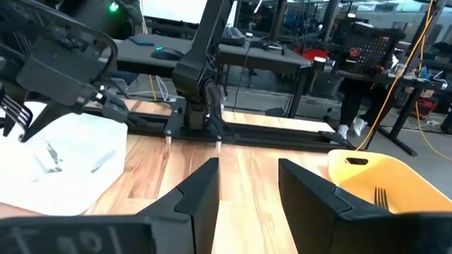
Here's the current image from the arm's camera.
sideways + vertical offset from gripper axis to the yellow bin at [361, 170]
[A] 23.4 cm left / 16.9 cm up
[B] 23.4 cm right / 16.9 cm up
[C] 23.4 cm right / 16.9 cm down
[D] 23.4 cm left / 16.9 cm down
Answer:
[C]
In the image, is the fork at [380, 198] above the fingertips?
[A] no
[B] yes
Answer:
[A]
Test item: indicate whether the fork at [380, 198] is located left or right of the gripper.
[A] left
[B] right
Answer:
[B]
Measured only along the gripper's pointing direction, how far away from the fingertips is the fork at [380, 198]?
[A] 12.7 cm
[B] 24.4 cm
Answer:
[B]
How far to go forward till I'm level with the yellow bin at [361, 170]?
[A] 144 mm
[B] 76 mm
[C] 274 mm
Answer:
[C]
